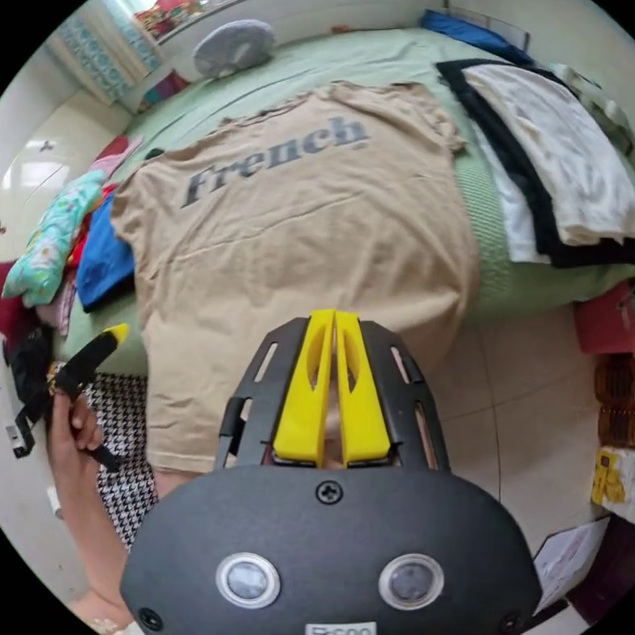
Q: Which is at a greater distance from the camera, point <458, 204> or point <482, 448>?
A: point <482, 448>
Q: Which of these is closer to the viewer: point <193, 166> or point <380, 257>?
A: point <380, 257>
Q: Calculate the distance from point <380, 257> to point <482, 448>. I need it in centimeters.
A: 73.9 centimeters
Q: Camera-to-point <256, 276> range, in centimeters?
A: 29.4 centimeters
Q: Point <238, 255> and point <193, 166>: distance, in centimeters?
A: 32.9 centimeters
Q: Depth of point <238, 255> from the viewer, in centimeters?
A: 31.0 centimeters
